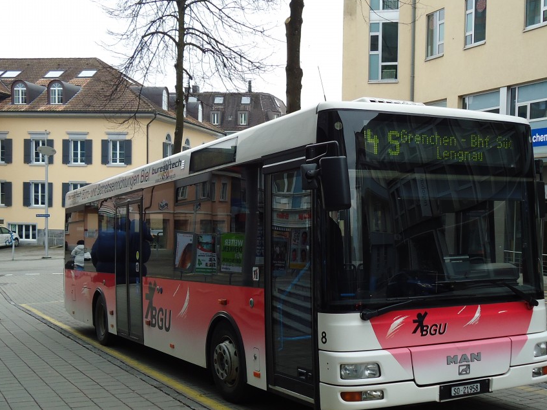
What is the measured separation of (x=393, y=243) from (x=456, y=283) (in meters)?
0.78

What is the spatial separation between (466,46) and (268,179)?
24614 millimetres

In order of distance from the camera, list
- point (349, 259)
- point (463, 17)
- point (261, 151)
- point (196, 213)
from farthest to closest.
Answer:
point (463, 17)
point (196, 213)
point (261, 151)
point (349, 259)

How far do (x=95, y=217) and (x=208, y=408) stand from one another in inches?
252

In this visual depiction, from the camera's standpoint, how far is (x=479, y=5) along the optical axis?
94.3ft

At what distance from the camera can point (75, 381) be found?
9.15 meters

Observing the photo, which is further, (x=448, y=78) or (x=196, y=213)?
(x=448, y=78)

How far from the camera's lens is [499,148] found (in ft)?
21.7

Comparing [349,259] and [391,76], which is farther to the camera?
[391,76]

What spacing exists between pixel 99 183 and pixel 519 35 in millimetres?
19226

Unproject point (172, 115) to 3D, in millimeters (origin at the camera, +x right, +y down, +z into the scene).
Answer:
(-8384, -7366, 59500)

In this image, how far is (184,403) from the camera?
7765 millimetres

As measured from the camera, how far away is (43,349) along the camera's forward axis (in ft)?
39.4

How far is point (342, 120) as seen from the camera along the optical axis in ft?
19.6

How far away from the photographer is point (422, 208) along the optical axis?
6.09 meters

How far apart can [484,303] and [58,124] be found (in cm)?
5632

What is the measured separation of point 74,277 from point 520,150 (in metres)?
10.3

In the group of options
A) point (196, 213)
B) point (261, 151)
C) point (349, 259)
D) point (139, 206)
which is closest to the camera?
point (349, 259)

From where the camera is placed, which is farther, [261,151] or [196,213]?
[196,213]

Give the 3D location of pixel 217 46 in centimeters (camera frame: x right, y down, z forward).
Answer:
(-143, -405, 1843)

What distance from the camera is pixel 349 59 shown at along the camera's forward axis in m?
34.4

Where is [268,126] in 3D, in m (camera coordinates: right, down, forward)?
(-0.05, -0.78, 7.15)

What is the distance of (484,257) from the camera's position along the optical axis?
21.0 feet
